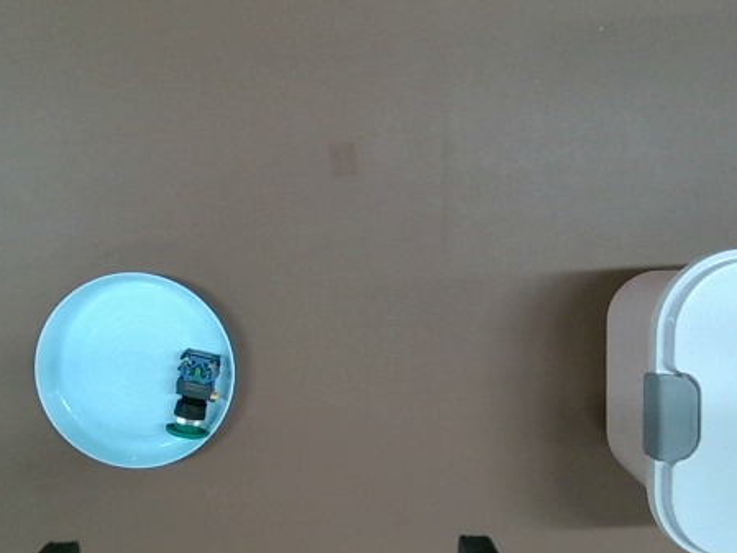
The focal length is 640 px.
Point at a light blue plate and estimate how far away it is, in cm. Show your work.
Position in the image: (114, 342)
Edge pixels: (66, 438), (203, 302)
Apparent size = sqrt((203 - 66)^2 + (438 - 302)^2) = 193 px
Real size: about 18.3 cm
Depth = focal length * real size / apparent size = 640 * 18.3 / 193 = 60.7 cm
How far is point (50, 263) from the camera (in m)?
0.596
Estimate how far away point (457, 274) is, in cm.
60.0
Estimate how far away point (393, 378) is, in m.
0.610
